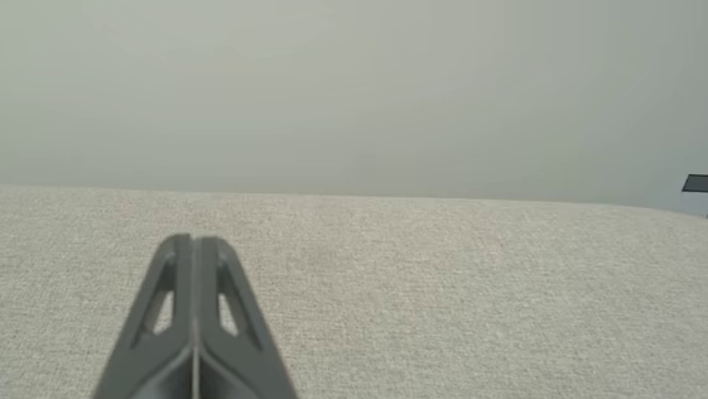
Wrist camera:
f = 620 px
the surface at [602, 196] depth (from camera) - 73.2cm.
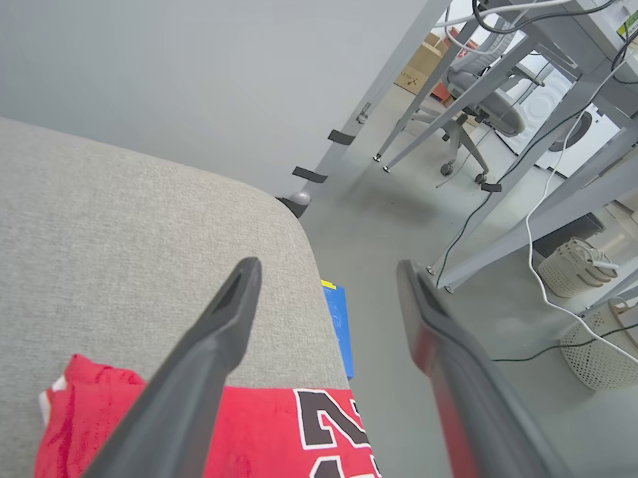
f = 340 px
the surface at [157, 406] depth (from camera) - 6.2cm.
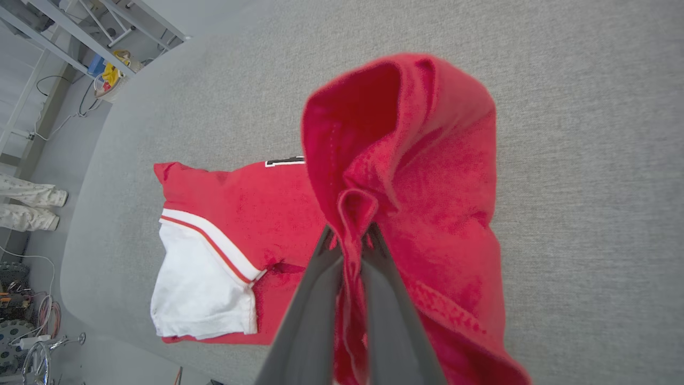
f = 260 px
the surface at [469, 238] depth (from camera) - 13.9cm.
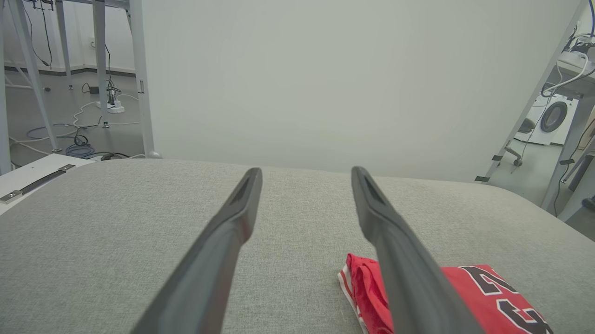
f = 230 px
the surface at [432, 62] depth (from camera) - 63.8cm.
